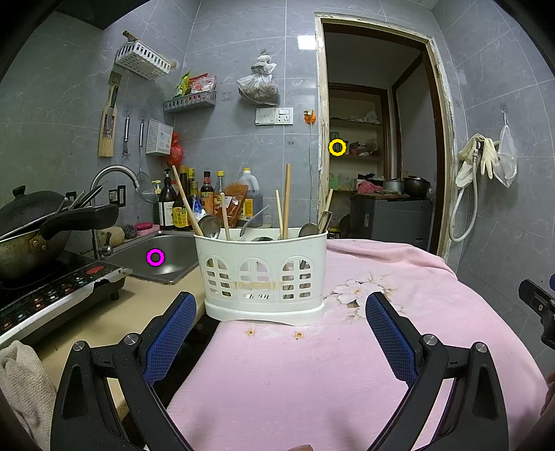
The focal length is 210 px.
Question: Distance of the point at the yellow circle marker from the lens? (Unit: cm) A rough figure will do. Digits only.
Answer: 207

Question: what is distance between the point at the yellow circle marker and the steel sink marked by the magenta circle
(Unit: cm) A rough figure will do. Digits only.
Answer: 200

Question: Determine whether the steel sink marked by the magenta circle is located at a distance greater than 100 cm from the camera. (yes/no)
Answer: no

